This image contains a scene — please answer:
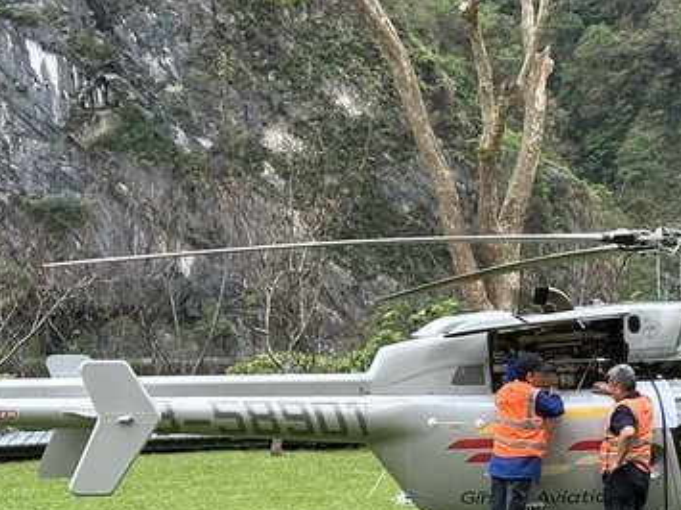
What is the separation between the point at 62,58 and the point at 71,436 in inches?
1139

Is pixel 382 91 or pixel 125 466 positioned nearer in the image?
pixel 125 466

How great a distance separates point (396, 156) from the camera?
3965cm

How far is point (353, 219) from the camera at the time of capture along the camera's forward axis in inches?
1509

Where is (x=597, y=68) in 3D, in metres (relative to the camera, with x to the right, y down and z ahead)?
(7.31, -5.34, 46.87)

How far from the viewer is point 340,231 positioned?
37.3 metres

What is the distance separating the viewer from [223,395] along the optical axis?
9127 mm

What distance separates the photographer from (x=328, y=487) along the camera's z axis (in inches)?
665

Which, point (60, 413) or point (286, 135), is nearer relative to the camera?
point (60, 413)

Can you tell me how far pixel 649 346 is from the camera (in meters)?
8.98

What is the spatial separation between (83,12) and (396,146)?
778 cm

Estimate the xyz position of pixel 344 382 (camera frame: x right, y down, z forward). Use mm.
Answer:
(22, 712, 9243)

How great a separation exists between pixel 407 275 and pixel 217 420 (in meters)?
28.5

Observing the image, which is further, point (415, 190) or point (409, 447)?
point (415, 190)

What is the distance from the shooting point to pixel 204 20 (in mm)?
39402

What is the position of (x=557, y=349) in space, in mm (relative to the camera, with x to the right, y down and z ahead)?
(1210, 530, 9168)

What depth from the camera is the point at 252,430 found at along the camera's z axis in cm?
900

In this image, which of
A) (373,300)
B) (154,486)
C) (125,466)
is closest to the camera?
(125,466)

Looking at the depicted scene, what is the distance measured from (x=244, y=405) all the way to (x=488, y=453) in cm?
135

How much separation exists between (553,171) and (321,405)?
33885mm

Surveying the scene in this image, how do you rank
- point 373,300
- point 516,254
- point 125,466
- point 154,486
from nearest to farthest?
point 125,466, point 154,486, point 516,254, point 373,300

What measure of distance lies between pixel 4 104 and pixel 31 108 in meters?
0.60

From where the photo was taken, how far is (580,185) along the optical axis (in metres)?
43.0
